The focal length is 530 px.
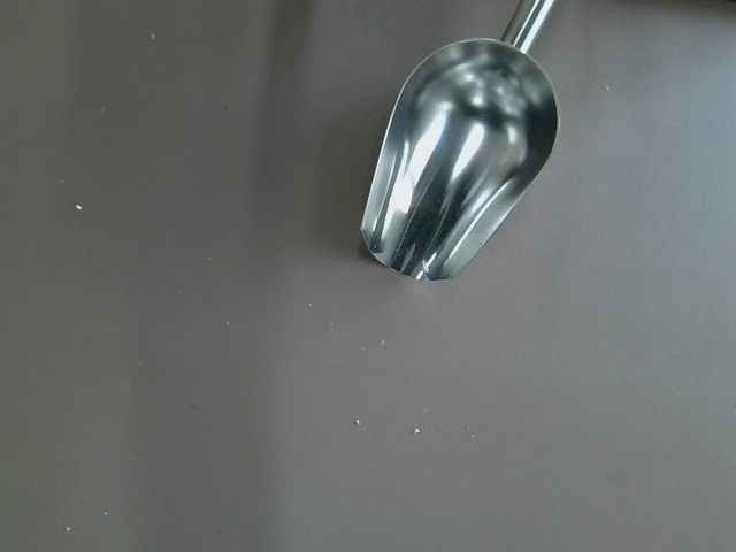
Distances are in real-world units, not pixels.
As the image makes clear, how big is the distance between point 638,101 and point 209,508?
1.291 feet

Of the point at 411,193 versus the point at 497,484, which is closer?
the point at 411,193

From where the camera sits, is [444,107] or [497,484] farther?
[497,484]

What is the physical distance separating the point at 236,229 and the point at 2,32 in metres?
0.19

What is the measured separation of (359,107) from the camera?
348 millimetres

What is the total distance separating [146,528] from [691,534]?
14.51 inches

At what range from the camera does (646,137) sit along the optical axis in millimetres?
360

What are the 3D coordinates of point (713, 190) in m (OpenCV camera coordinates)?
(0.236, -0.058, 0.363)

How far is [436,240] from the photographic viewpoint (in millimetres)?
330

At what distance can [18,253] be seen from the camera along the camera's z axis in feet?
1.10

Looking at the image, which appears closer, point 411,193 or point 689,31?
point 411,193

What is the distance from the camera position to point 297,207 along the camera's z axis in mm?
347

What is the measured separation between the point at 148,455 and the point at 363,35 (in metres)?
0.31

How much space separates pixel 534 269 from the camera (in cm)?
35.7

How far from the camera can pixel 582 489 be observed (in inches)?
14.21

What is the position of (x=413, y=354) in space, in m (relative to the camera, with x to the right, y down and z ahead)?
(0.029, 0.053, 0.353)

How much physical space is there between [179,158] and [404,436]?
0.23m

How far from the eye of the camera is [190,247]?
0.34 metres

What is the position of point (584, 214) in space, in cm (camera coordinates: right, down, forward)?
(14.5, -4.0, 35.8)

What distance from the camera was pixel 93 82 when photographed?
33.8cm

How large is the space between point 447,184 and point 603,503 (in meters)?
0.24
